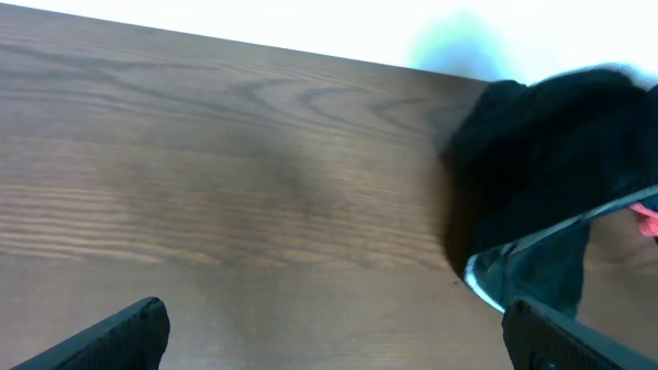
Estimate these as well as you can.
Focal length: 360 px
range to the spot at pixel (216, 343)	36.4 centimetres
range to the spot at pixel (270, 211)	44.3 centimetres
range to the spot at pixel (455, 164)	54.2 centimetres
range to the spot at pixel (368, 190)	48.7 centimetres
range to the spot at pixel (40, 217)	38.4 centimetres
